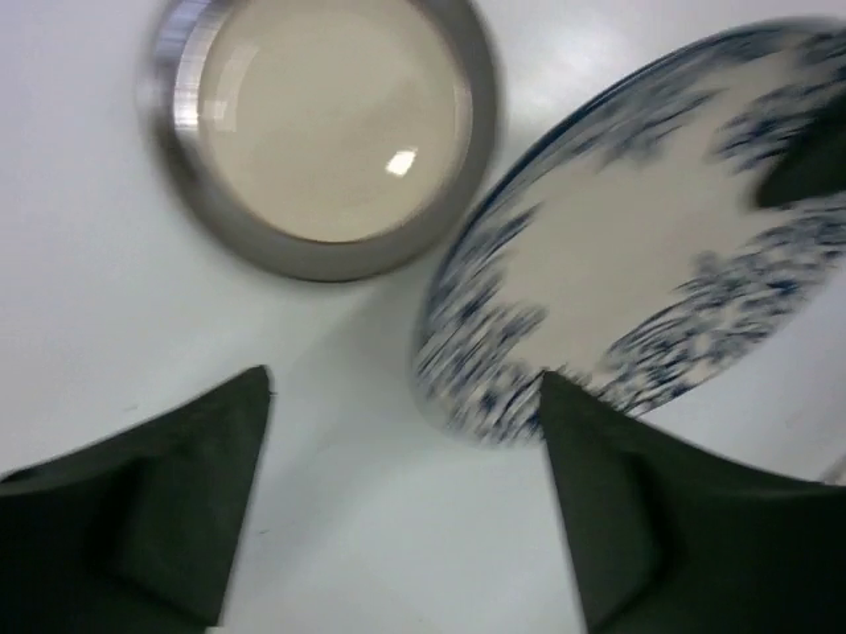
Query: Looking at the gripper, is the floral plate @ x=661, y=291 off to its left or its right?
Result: right
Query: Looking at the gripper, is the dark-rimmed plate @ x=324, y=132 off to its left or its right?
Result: left
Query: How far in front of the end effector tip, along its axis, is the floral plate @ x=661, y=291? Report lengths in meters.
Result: 0.077 m
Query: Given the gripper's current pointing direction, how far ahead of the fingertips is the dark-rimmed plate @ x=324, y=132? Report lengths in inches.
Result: 9.7 in
